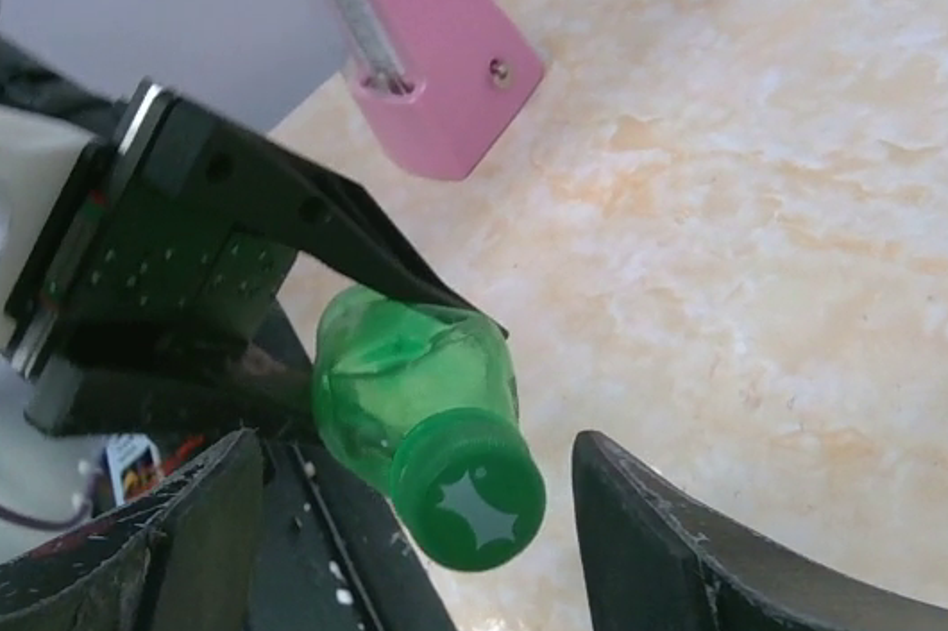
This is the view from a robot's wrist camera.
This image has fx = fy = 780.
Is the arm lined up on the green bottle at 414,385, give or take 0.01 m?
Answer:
No.
